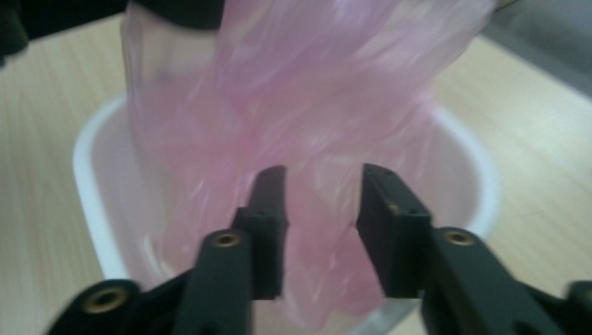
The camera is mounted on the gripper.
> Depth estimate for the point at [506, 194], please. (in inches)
10.9
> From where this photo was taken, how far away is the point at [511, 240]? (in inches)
10.0
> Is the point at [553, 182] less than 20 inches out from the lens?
yes
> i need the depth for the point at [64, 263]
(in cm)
24.0
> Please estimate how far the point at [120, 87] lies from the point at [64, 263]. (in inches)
8.0
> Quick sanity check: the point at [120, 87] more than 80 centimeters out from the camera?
no
